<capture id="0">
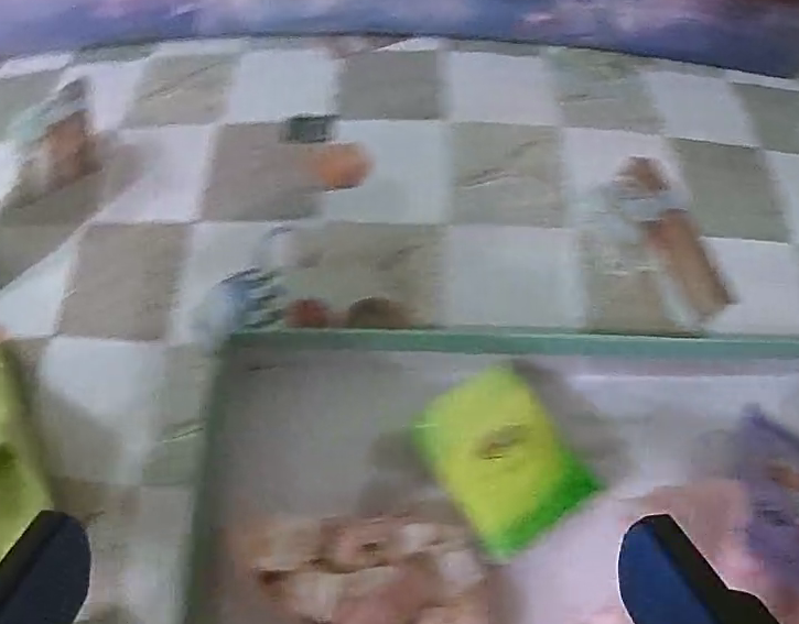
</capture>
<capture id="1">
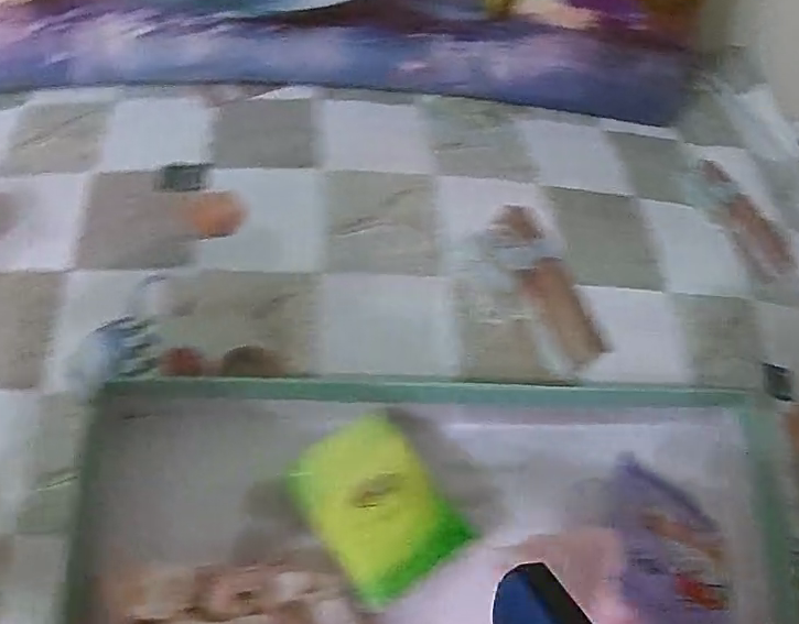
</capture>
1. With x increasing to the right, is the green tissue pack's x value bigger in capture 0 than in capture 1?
yes
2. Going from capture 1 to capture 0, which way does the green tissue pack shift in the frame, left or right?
right
